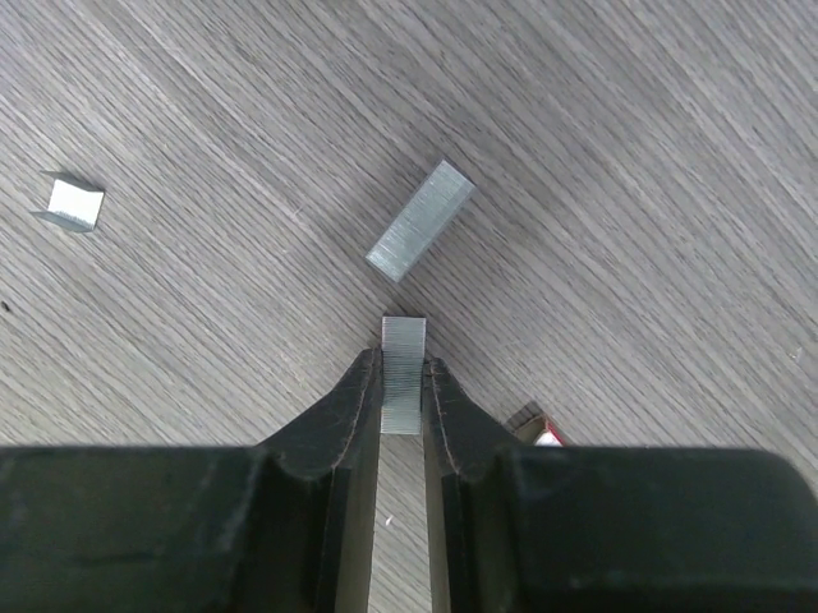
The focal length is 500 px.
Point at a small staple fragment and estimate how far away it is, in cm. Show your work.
Pixel: (73, 202)
Opposite edges: (60, 227), (79, 178)
Size in pixels = √((79 − 60)² + (227 − 178)²) = 53 px
True size ≈ 1.5 cm
Distance from the camera = focal length × true size ÷ size in pixels = 500 × 1.5 ÷ 53 = 14.2 cm
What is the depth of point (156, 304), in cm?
15.0
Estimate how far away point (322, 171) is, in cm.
14.1
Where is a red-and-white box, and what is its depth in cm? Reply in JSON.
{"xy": [537, 429], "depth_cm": 15.1}
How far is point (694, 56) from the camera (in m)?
0.13
